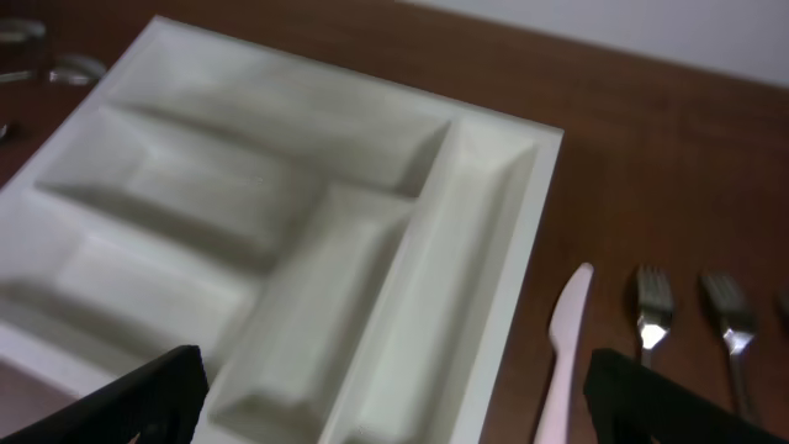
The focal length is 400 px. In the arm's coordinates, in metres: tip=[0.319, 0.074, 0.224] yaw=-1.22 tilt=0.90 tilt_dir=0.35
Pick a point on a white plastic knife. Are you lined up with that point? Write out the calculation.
White plastic knife: pixel (568, 312)
Going straight down, the gripper lands at: (393, 407)
Error right in the image ≈ 0.146 m
Error up in the image ≈ 0.072 m
Image right, in the arm's axes = (cos(yaw), sin(yaw)) = (cos(-1.22), sin(-1.22)) = (0.344, -0.939)
Image up, in the arm's axes = (-sin(yaw), cos(yaw)) = (0.939, 0.344)
Move = error right · image right + error up · image up = 0.146 · (0.344, -0.939) + 0.072 · (0.939, 0.344) = (0.118, -0.112) m
Goal = tip + move = (0.319, 0.074) + (0.118, -0.112) = (0.437, -0.038) m
Distance to move = √(0.118² + (-0.112)²) = 0.163 m
Lined up (within 0.02 m)? 0.163 ≥ 0.02, so no
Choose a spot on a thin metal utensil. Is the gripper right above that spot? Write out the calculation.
Thin metal utensil: pixel (656, 301)
Going straight down, the gripper lands at: (393, 407)
Error right in the image ≈ 0.216 m
Error up in the image ≈ 0.079 m
Image right, in the arm's axes = (cos(yaw), sin(yaw)) = (cos(-1.22), sin(-1.22)) = (0.344, -0.939)
Image up, in the arm's axes = (-sin(yaw), cos(yaw)) = (0.939, 0.344)
Move = error right · image right + error up · image up = 0.216 · (0.344, -0.939) + 0.079 · (0.939, 0.344) = (0.148, -0.176) m
Goal = tip + move = (0.319, 0.074) + (0.148, -0.176) = (0.467, -0.102) m
Distance to move = √(0.148² + (-0.176)²) = 0.230 m
Lined up (within 0.02 m)? 0.230 ≥ 0.02, so no
